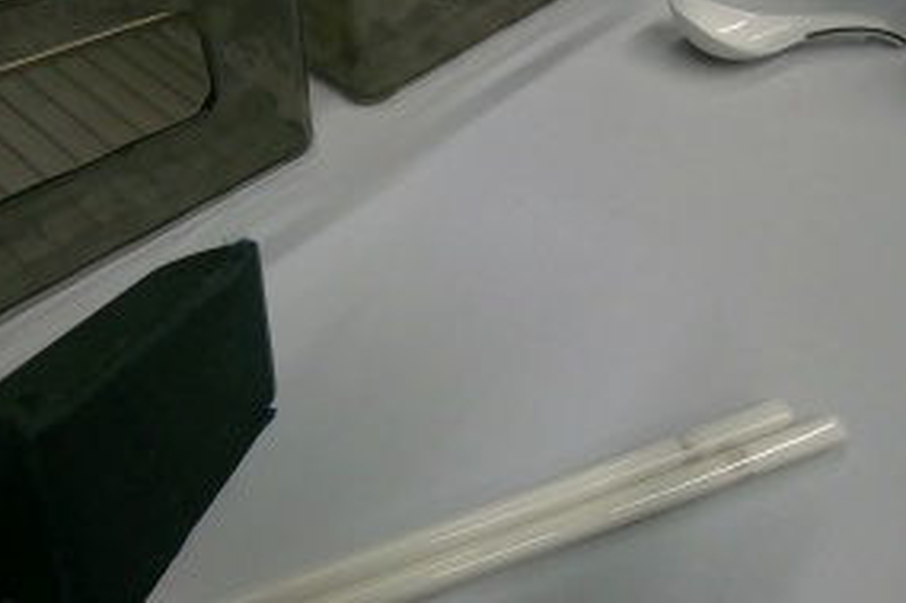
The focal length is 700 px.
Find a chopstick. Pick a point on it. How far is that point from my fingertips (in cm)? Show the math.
Where the fingertips would meet: pixel (604, 266), depth ≈ 11.4 cm
Chopstick: pixel (652, 480), depth ≈ 17.0 cm
Forward = object depth - fingertip depth = 17.0 - 11.4 = 5.6 cm
Right of the fingertips ≈ 1.7 cm
Down from the fingertips ≈ 5.6 cm
Distance = √(forward² + right² + down²) = √(5.6² + 1.7² + 5.6²) = 8.1 cm
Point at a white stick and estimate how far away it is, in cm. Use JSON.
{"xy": [757, 419], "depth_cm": 18.4}
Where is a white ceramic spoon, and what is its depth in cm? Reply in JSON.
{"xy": [741, 36], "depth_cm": 29.9}
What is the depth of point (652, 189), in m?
0.242
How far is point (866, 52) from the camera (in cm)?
33.2
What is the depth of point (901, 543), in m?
0.166
